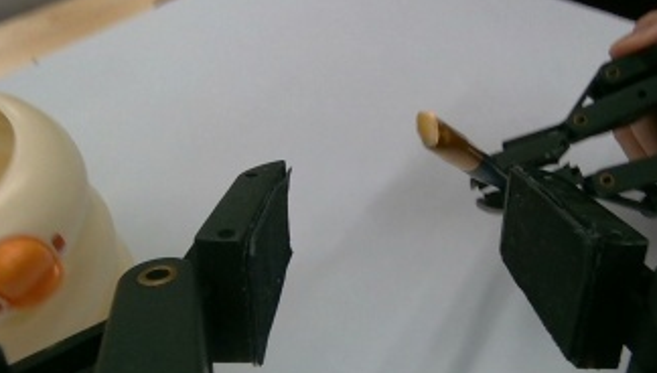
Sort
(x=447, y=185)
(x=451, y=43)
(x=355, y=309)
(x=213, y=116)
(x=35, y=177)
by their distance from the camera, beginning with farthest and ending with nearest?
(x=451, y=43)
(x=213, y=116)
(x=447, y=185)
(x=355, y=309)
(x=35, y=177)

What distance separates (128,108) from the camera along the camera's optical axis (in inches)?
11.90

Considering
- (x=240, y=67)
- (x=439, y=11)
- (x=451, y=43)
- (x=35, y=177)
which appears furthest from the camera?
(x=439, y=11)

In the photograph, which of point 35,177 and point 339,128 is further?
point 339,128

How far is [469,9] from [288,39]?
0.617ft

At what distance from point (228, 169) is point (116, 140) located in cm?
7.4

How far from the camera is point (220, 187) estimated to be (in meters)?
0.263

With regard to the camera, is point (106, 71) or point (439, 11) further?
point (439, 11)

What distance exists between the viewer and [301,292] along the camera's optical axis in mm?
221

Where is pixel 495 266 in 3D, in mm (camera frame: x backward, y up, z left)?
(-237, -44, -92)

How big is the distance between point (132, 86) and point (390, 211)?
0.203 meters

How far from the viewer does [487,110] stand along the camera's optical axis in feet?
1.077

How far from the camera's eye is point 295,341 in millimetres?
204

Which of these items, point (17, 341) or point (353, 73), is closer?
point (17, 341)

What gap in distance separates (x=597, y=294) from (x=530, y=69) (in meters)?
0.345

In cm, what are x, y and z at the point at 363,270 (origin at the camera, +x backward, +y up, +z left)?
(-23.1, -4.4, -1.9)

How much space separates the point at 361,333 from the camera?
0.208 metres

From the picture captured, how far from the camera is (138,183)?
26.0 cm

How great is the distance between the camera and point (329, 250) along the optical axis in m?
0.238

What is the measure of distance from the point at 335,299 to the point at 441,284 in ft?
0.185

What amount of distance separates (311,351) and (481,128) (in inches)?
7.94

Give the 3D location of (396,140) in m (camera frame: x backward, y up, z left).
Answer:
(-0.299, 0.031, -0.047)

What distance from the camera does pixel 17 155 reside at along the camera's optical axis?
0.136 metres
